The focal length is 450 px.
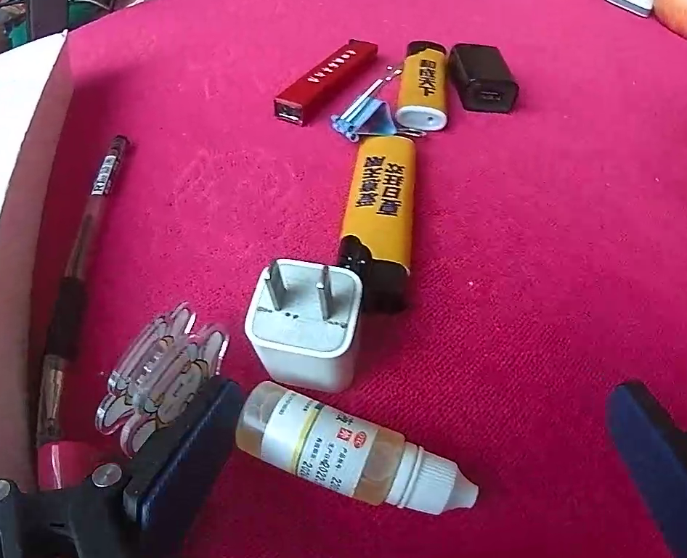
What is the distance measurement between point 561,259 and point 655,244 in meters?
0.05

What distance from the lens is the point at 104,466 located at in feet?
0.24

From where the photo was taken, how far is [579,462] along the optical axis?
11.0 centimetres

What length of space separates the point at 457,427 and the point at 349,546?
0.05 m

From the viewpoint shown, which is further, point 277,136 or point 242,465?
point 277,136

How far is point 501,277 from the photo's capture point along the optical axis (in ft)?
0.49

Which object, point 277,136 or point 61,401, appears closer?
point 61,401

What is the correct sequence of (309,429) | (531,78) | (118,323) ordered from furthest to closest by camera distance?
(531,78)
(118,323)
(309,429)

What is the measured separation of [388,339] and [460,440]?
3.8 centimetres

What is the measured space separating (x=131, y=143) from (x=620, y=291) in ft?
0.74

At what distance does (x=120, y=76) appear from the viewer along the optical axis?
0.23 m

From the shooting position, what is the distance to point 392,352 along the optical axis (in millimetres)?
133

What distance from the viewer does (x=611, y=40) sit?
0.29m

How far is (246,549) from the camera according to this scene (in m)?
0.10

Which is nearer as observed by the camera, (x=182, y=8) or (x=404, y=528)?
(x=404, y=528)

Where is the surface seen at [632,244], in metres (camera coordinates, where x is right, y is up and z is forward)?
(0.121, 0.014, 0.160)

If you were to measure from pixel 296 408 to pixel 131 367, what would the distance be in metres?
0.04

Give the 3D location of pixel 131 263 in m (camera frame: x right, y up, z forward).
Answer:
(-0.078, 0.005, 0.151)

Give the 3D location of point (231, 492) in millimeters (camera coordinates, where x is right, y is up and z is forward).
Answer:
(-32, -56, 108)

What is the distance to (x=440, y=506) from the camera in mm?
98

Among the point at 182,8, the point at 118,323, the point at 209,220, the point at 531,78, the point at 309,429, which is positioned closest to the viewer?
the point at 309,429

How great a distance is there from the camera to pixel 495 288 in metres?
0.15

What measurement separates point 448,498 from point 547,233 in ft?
0.37
